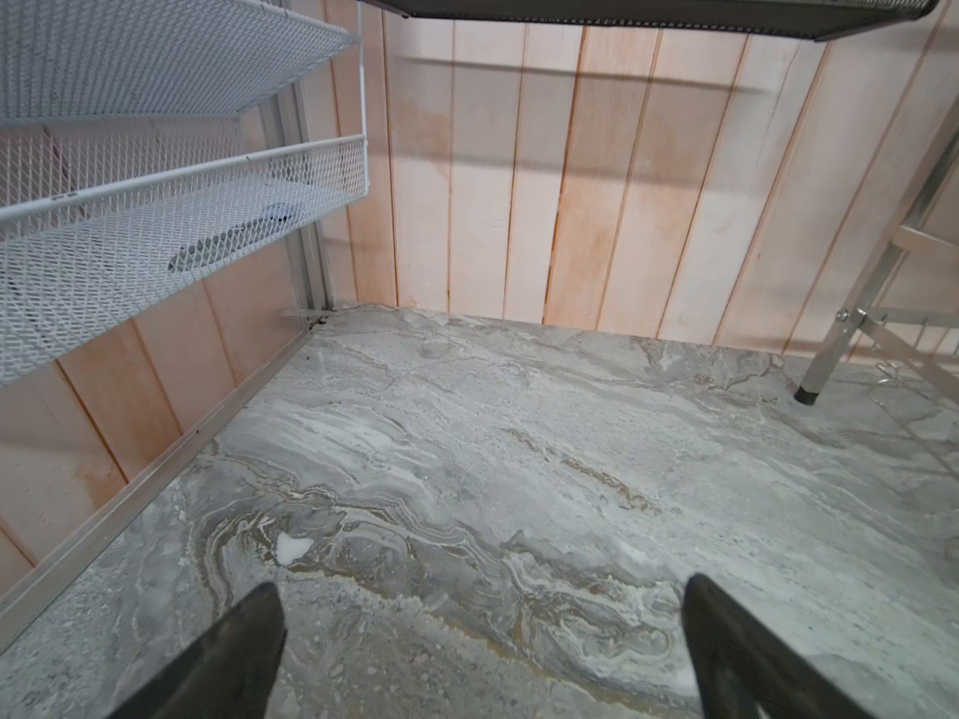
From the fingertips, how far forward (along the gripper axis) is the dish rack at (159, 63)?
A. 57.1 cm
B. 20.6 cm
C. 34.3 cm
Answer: B
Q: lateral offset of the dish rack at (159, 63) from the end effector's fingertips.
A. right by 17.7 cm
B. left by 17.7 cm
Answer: B
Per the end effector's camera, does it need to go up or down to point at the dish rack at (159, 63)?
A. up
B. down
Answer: A
